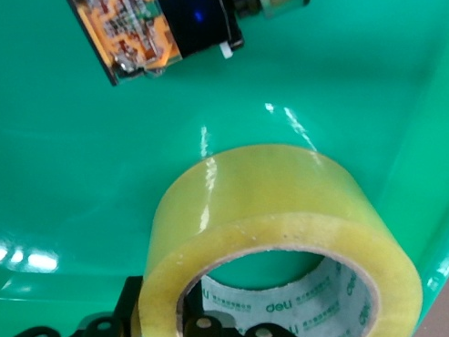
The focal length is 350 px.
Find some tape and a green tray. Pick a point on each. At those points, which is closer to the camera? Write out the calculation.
Tape: at (252, 199), depth ≈ 12.1 cm
Green tray: at (34, 168), depth ≈ 16.2 cm
Depths: 12.1 < 16.2
Closer: tape
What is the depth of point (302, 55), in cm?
13.2
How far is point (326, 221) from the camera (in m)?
0.113
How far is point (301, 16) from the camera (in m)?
0.125
